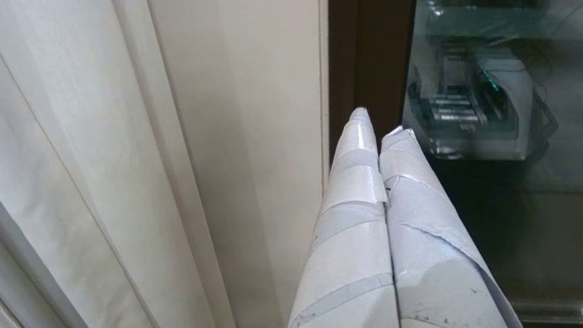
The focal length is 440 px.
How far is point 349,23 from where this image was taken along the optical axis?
1.804 feet

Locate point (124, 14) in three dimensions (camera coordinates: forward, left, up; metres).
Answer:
(0.415, 0.148, 0.134)

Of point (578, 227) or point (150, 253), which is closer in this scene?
point (150, 253)

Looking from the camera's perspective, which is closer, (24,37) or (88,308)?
(24,37)

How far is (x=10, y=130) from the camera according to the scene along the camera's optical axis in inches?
15.21

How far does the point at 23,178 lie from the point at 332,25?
1.217 ft

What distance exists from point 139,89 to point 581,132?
65.4cm

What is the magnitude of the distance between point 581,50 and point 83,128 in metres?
0.641

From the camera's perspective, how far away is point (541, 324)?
961mm

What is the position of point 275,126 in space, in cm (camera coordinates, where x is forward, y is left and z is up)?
(55.8, 1.7, 4.5)

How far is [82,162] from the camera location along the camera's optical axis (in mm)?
421

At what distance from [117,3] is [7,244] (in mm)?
307

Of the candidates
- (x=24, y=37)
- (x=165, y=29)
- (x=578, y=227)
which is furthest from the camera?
(x=578, y=227)

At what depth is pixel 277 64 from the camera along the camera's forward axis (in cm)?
50.5

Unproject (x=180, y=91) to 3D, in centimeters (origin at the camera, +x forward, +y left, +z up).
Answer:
(54.1, 12.9, 8.5)

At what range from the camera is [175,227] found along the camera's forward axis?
0.520 meters

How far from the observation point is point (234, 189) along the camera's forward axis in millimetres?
633

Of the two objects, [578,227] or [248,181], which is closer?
[248,181]

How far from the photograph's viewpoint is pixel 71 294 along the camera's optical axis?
1.597ft

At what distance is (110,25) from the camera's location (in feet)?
1.287

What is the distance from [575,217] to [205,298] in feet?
2.257

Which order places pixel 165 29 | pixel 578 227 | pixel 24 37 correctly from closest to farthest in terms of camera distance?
pixel 24 37, pixel 165 29, pixel 578 227

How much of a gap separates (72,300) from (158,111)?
22.4 cm
